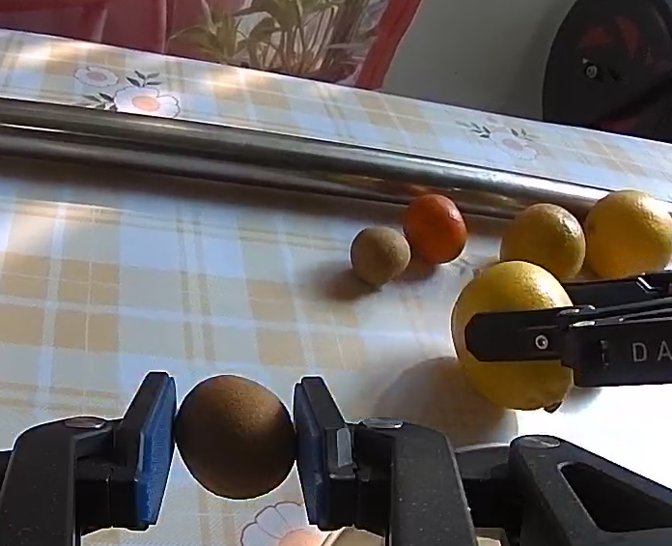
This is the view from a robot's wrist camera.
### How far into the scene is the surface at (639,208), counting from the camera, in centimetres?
Close to 39.2 cm.

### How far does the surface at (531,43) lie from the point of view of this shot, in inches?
About 62.3 in.

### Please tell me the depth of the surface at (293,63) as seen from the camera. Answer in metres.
0.966 m from the camera.

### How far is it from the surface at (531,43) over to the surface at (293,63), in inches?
Just about 33.1 in.

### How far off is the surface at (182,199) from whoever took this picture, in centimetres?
Estimated at 34.5 cm.

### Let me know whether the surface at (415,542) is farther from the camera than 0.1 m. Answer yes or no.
No.

